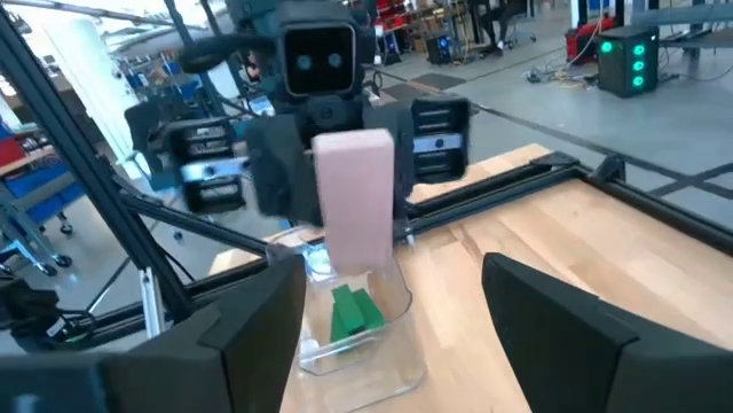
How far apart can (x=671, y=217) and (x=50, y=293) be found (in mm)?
951

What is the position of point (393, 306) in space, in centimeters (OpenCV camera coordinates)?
(3.8, 13.9, 49.3)

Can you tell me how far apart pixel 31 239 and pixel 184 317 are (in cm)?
347.3

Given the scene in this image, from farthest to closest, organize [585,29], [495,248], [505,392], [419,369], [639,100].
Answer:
[585,29] → [639,100] → [495,248] → [419,369] → [505,392]

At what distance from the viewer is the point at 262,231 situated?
2.671 m

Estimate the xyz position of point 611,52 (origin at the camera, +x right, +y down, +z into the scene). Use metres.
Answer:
(2.137, -1.305, 3.158)

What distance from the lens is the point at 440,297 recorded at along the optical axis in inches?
19.16

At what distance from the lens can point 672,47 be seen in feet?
11.035

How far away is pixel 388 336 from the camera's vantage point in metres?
0.350

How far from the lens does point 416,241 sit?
0.620m

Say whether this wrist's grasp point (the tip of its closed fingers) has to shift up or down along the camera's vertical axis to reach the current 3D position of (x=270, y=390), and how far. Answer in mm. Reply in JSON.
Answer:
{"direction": "down", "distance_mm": 20}

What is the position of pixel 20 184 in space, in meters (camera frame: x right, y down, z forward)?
(-2.953, -0.157, 3.108)

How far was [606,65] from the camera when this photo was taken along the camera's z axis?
326.5 centimetres

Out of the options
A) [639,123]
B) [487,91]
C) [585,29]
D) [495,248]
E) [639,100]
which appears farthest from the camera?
[487,91]

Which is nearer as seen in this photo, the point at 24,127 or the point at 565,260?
the point at 565,260

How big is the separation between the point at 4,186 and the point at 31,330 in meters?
3.308

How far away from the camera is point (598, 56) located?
3.360 m

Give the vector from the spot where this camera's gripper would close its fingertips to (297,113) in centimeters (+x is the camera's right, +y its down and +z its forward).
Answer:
(-5.0, -7.1, 10.6)

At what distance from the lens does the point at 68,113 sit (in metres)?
0.493

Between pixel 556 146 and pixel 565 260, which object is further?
pixel 556 146

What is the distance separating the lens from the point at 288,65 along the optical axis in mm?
223

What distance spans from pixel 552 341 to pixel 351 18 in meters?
0.214

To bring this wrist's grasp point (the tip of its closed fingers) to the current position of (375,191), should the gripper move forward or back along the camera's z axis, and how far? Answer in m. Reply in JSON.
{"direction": "forward", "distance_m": 0.048}

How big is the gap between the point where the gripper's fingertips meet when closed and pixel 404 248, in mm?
509

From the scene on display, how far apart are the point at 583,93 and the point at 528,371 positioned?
13.580 ft

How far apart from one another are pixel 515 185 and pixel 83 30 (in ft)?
14.944

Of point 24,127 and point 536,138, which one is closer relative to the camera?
point 536,138
